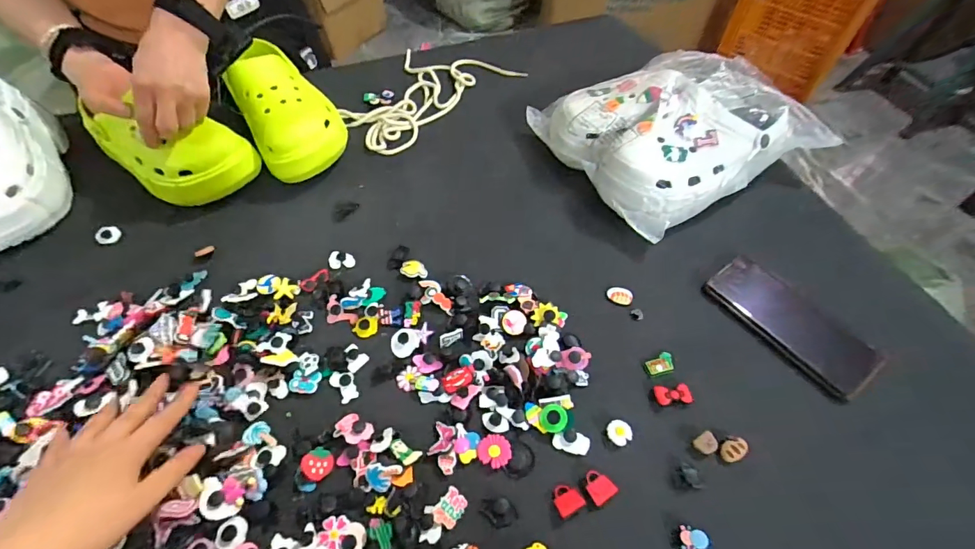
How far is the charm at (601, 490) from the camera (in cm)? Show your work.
Edge pixels: (587, 472), (611, 499)
Actual size ≈ 3.0 cm
Apparent size = √((611 − 587)² + (499 − 472)²) = 36 px
Focal length ≈ 440 px
Distance from the camera = focal length × actual size ÷ apparent size = 440 × 3.0 ÷ 36 = 36.7 cm
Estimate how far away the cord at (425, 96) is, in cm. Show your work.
Edge pixels: (369, 151), (504, 68)
Actual size ≈ 24.8 cm
Apparent size = √((504 − 369)² + (151 − 68)²) = 158 px
Distance from the camera = focal length × actual size ÷ apparent size = 440 × 24.8 ÷ 158 = 69.1 cm
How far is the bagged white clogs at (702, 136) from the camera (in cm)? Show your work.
Edge pixels: (527, 107), (842, 142)
Actual size ≈ 40.4 cm
Apparent size = √((842 − 527)² + (142 − 107)²) = 317 px
Distance from the camera = focal length × actual size ÷ apparent size = 440 × 40.4 ÷ 317 = 56.1 cm
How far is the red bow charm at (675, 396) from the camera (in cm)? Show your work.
Edge pixels: (652, 396), (692, 394)
Actual size ≈ 3.6 cm
Apparent size = √((692 − 652)² + (396 − 394)²) = 40 px
Distance from the camera = focal length × actual size ÷ apparent size = 440 × 3.6 ÷ 40 = 39.6 cm
